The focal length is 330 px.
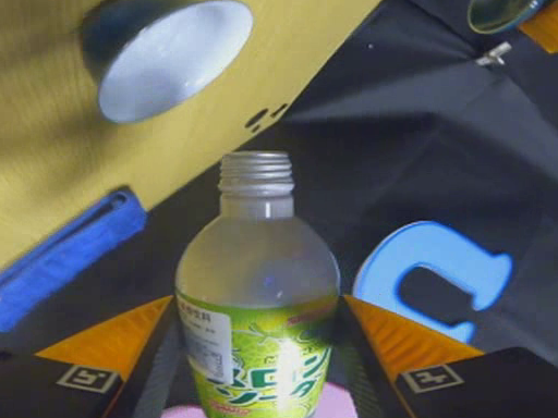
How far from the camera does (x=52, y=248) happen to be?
310mm

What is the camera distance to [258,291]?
0.110 metres

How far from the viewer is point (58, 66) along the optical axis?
0.446 feet

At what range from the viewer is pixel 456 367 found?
0.075 m

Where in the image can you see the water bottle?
[257, 296]

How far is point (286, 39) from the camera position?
0.354m

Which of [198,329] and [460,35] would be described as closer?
[198,329]

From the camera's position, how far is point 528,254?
0.564m

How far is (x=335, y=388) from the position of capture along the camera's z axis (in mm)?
436

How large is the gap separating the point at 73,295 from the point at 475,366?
544mm

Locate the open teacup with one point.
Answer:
(170, 58)

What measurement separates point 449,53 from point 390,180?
0.348m

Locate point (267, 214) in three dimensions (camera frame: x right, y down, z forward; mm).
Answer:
(-4, 3, 125)

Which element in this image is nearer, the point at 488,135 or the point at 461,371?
the point at 461,371

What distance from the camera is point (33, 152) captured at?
0.179m

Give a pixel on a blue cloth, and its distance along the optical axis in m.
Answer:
[51, 262], 0.320 m

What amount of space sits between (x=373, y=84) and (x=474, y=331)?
0.633 meters

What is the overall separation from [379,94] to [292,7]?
0.432 m

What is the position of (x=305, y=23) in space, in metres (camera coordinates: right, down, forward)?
(0.038, -0.260, 0.347)

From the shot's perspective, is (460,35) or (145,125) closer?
(145,125)
